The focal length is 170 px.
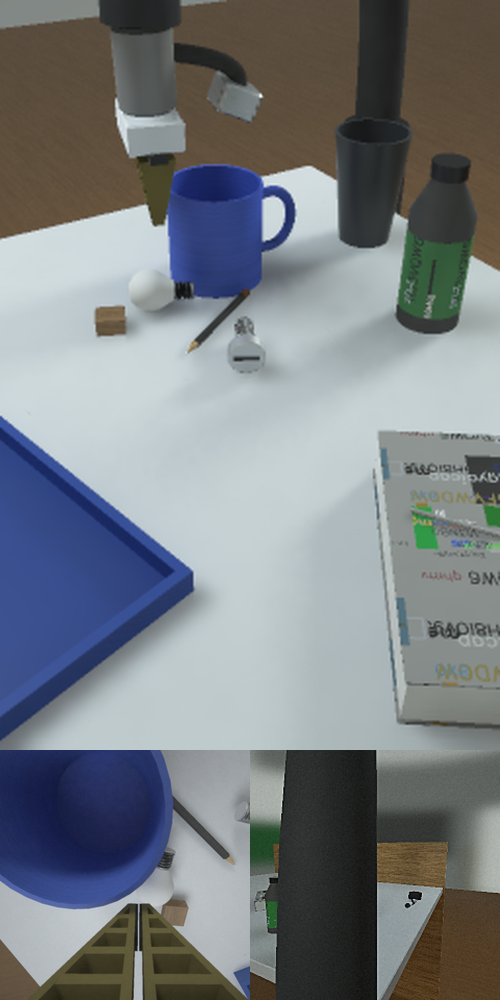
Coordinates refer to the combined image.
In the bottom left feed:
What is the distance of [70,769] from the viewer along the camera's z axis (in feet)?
0.462

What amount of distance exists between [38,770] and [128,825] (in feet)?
0.246

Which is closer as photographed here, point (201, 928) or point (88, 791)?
point (88, 791)

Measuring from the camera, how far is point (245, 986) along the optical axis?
0.695ft

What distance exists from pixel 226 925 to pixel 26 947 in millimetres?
253

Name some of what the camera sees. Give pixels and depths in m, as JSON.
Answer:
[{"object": "block", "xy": [175, 912], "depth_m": 0.176}, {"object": "mug", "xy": [71, 822], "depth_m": 0.157}, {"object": "pencil", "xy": [201, 831], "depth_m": 0.148}, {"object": "bulb", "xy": [159, 882], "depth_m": 0.143}]

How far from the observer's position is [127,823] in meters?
0.154

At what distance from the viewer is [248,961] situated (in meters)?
0.217

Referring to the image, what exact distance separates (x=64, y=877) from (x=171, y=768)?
121 mm

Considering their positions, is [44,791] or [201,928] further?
[201,928]

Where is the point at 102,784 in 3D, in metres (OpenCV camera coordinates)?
(-0.018, -0.076, 0.143)

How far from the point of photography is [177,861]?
168mm

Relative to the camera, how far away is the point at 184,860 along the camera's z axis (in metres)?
0.167

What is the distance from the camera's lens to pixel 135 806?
14.7cm

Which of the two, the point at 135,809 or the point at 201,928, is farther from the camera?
the point at 201,928

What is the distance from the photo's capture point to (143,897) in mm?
150

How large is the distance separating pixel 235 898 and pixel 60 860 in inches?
7.16

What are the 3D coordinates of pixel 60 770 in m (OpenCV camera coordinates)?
(-0.049, -0.080, 0.135)
